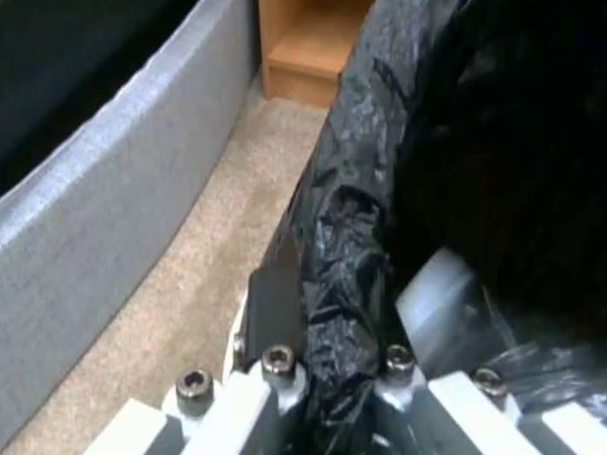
Operator: Depth to the surface at (222, 89), please. (in millimeters) Just the number.
Robot: 723
Operator: Is the surface at (604, 52) nearer the camera than the surface at (491, 222), or is it the reverse?
Robot: surface at (604, 52)
Operator: What's the camera depth reading for the surface at (503, 309), in millimeters? Just the number.
Robot: 227
